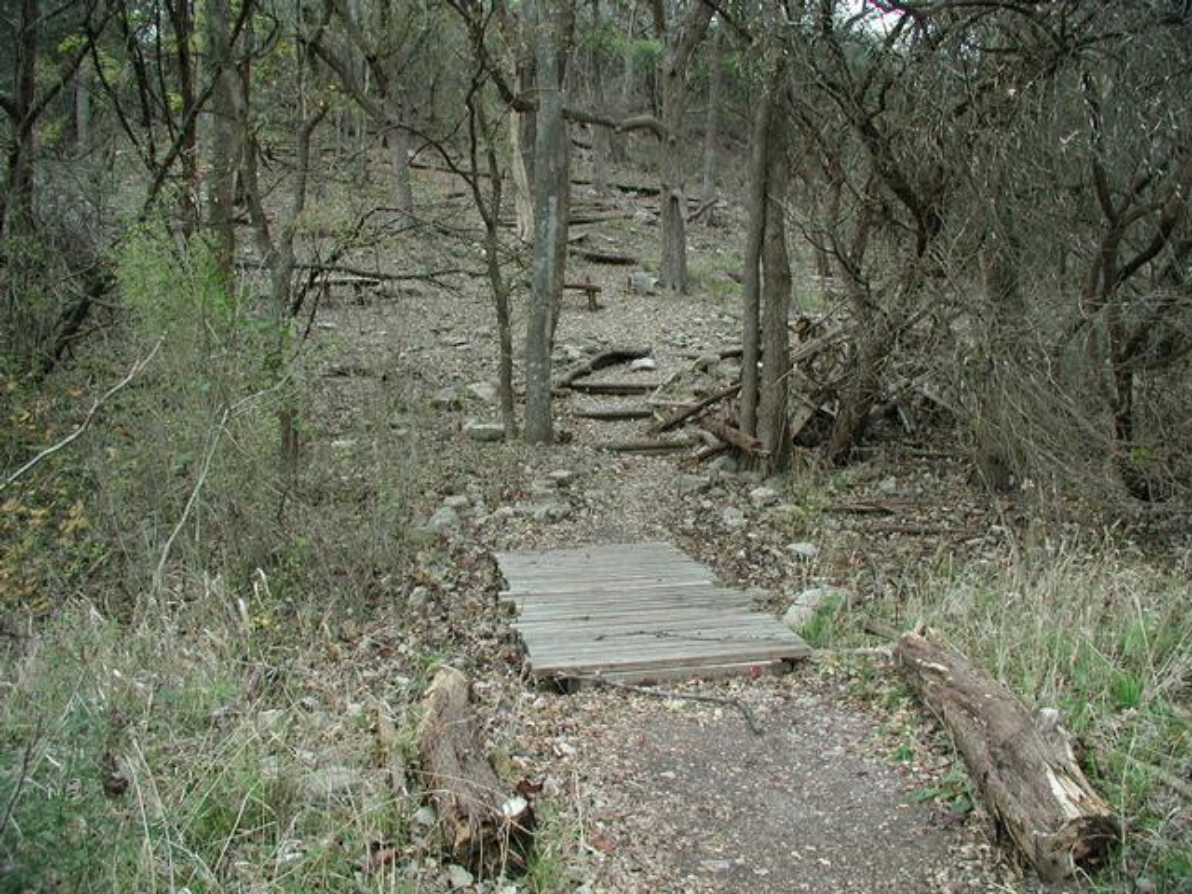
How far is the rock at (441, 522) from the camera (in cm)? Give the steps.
Endpoints: (427, 522), (460, 522)
Actual size ≈ 23.7 cm
Size in pixels = 460 - 427 = 33 px
Focal length ≈ 1110 px
Distance from the camera = focal length · actual size / size in pixels = 1110 · 23.7 / 33 = 797.2 cm
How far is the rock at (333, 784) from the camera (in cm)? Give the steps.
Endpoints: (303, 788), (364, 780)
Actual size ≈ 20.0 cm
Size in pixels = √((364 - 303)² + (788 - 780)²) = 62 px
Distance from the camera = focal length · actual size / size in pixels = 1110 · 20.0 / 62 = 358.1 cm
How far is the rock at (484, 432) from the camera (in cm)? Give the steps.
Endpoints: (462, 429), (505, 433)
Actual size ≈ 39.8 cm
Size in pixels = √((505 - 462)² + (433 - 429)²) = 43 px
Distance from the camera = focal length · actual size / size in pixels = 1110 · 39.8 / 43 = 1027.4 cm
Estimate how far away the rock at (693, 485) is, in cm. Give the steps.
Endpoints: (675, 484), (711, 484)
Actual size ≈ 29.6 cm
Size in pixels = 711 - 675 = 36 px
Distance from the camera = focal length · actual size / size in pixels = 1110 · 29.6 / 36 = 912.7 cm
